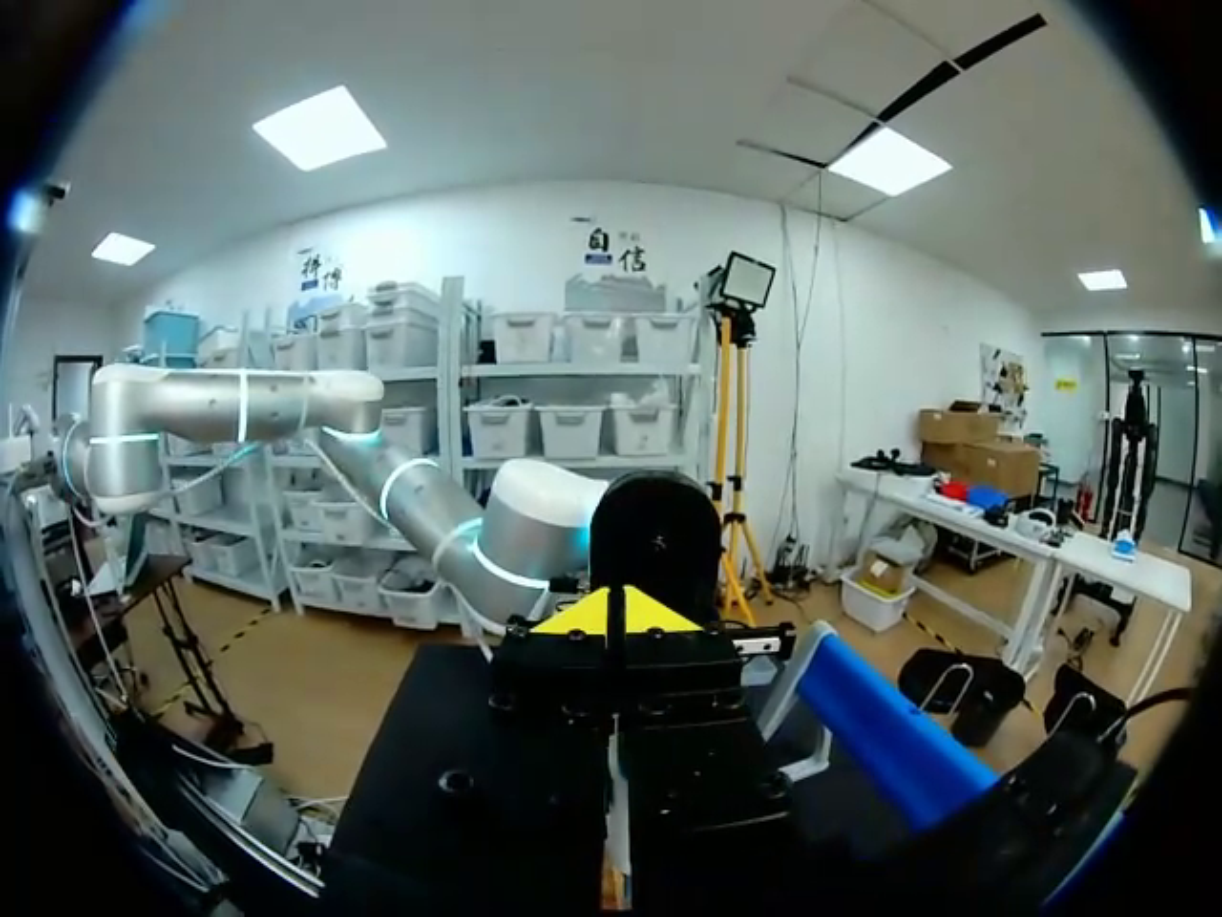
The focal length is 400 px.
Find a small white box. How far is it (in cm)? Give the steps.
Pixel: (569, 428)
Opposite edges: (543, 431), (600, 431)
Apparent size = 600 - 543 = 57 px
Physical size: about 24.6 cm
Depth = focal length * physical size / apparent size = 400 * 24.6 / 57 = 172.6 cm
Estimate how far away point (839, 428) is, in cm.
253.7
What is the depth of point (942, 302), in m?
2.576
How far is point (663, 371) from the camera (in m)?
1.782
